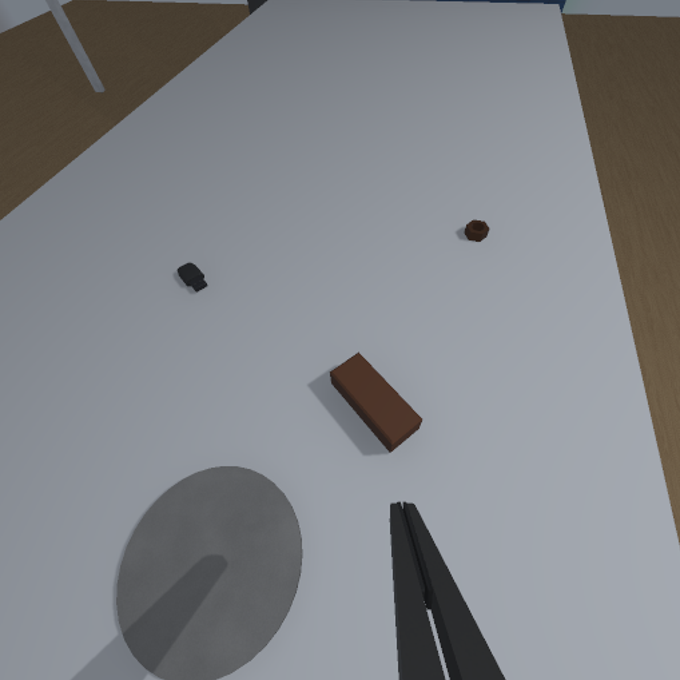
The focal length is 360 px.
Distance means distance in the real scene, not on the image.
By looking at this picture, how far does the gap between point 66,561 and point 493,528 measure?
253mm

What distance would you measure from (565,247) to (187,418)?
364 mm

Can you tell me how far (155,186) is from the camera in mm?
424

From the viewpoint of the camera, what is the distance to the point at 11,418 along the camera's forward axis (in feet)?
0.873

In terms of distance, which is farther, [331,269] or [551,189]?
[551,189]

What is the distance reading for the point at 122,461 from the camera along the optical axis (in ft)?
0.801

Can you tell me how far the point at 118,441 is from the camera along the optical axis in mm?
252

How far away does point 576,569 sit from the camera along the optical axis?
0.197 metres

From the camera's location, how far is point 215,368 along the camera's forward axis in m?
0.281

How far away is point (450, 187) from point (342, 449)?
0.314 meters

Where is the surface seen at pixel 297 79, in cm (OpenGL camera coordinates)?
(-6.8, 42.2, -57.4)

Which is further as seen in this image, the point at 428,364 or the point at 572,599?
the point at 428,364

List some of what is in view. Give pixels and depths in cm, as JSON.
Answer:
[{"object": "coaster", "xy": [209, 575], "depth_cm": 20.2}, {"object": "block", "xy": [376, 401], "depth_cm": 23.6}, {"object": "plug", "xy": [193, 277], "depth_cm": 32.5}, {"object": "nut", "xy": [476, 230], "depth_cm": 35.3}]

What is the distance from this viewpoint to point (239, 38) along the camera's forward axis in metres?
0.693

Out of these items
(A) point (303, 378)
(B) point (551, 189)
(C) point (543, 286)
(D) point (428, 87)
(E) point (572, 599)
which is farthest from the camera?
(D) point (428, 87)

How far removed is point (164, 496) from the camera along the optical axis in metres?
0.226

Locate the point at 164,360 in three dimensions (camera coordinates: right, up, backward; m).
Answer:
(-0.140, -0.016, -0.288)

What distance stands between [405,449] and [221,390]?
14.2cm
